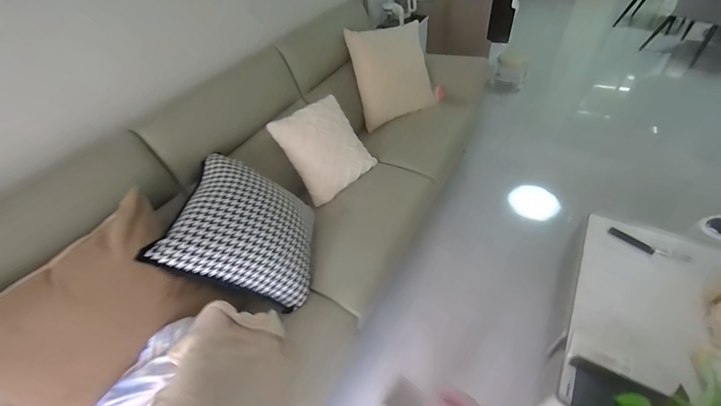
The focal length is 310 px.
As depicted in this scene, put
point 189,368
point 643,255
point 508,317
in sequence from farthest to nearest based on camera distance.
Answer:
1. point 508,317
2. point 643,255
3. point 189,368

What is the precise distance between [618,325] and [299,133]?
1.31 meters

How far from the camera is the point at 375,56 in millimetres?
1503

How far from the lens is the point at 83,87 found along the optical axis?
82.8cm

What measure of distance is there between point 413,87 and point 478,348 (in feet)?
4.13

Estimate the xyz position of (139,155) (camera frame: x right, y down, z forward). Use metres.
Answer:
(-0.814, -0.176, 1.155)

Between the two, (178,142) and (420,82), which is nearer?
(178,142)

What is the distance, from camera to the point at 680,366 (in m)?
0.92

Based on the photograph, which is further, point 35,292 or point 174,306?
point 174,306

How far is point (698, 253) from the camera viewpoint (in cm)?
108.7

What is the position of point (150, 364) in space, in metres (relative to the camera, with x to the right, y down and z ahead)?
(-0.513, 0.394, 0.765)

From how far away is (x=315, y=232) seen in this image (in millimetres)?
1279

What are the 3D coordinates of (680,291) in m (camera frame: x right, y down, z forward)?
(1.060, 0.294, 1.041)

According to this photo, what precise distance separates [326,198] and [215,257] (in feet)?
1.80

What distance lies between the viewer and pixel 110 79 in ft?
2.92

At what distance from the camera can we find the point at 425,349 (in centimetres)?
135.9

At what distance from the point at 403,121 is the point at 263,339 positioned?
1.41m

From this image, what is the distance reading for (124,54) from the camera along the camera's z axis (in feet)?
2.71

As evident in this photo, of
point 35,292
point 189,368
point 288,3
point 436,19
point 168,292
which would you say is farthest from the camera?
point 436,19

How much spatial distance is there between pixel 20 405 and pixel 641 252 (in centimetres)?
191.9

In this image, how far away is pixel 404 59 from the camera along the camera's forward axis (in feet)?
5.04

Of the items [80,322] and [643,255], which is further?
[643,255]

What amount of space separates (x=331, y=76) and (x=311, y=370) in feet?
4.04
